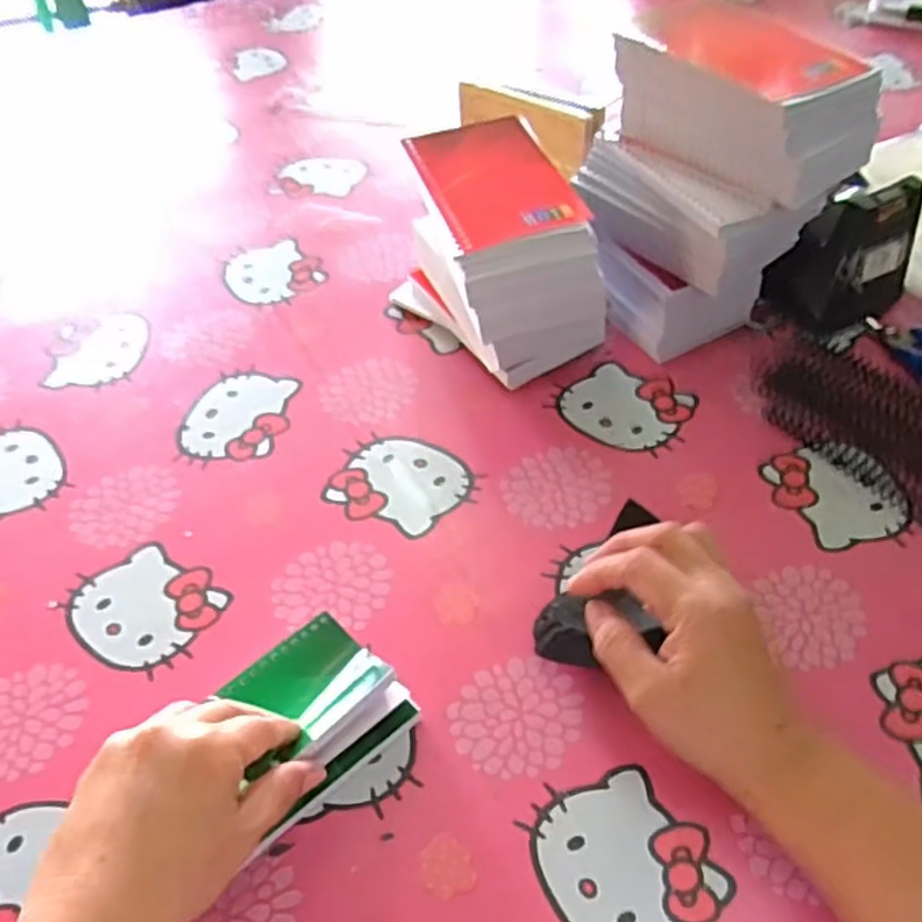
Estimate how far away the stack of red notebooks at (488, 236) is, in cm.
53.3
